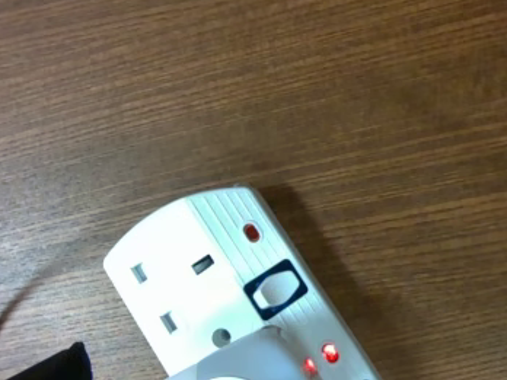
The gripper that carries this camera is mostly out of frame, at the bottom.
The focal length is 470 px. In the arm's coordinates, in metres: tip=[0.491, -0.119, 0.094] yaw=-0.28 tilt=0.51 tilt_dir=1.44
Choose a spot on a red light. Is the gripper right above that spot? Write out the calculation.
Red light: at (331, 354)
Spot straight below the gripper: (339, 309)
Offset right in the picture ≈ -0.002 m
Offset up in the picture ≈ -0.015 m
Picture right, in the arm's axes = (cos(yaw), sin(yaw)) = (cos(-0.28), sin(-0.28)) = (0.961, -0.276)
Picture up, in the arm's axes = (-sin(yaw), cos(yaw)) = (0.276, 0.961)
Move = offset right × picture right + offset up × picture up = -0.002 × (0.961, -0.276) + (-0.015) × (0.276, 0.961) = (-0.006, -0.014) m
Goal = tip + move = (0.491, -0.119) + (-0.006, -0.014) = (0.485, -0.133) m
Distance to move = √((-0.006)² + (-0.014)²) = 0.015 m
Lined up (within 0.02 m)? 0.015 < 0.02, so yes
